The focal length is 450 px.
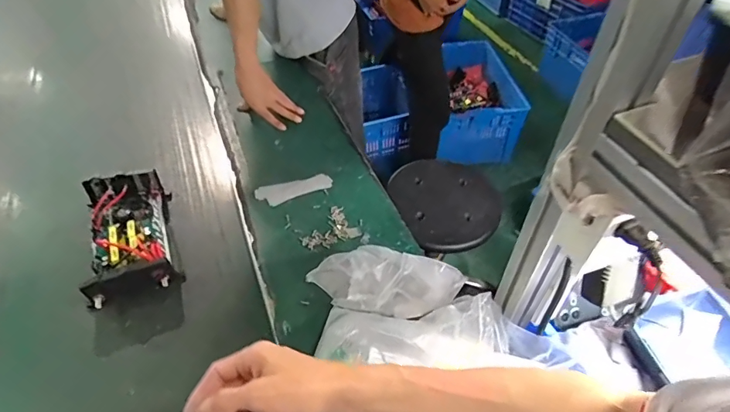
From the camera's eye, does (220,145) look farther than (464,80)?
No

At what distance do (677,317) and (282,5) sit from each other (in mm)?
967

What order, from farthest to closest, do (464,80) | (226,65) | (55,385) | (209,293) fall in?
(464,80)
(226,65)
(55,385)
(209,293)

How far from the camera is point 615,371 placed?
0.55 meters

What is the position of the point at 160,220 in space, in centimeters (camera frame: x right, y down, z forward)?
(-39.4, 2.8, 86.2)

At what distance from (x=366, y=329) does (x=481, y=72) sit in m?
1.72

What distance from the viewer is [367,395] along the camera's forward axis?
373 mm

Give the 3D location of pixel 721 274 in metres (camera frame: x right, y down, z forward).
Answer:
(0.237, 0.046, 0.298)

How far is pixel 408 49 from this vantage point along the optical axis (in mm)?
1512

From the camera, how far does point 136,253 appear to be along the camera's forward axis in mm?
744

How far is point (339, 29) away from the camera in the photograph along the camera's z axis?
111.6 cm

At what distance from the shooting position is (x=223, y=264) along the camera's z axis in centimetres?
80.6

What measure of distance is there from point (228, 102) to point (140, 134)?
22.9 cm

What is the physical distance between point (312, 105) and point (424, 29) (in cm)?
53.3

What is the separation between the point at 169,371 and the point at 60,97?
0.81 meters

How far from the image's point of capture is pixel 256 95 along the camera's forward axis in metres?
1.03

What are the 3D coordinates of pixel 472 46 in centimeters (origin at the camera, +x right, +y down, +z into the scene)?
(48.9, -73.0, 204.5)

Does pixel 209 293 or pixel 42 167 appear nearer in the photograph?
pixel 209 293

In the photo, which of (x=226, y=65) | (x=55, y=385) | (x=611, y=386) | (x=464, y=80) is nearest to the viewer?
(x=611, y=386)

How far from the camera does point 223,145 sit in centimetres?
100.8

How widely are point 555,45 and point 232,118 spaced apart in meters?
1.79

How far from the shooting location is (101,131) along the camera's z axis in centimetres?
111.0

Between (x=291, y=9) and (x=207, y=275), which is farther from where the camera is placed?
(x=291, y=9)
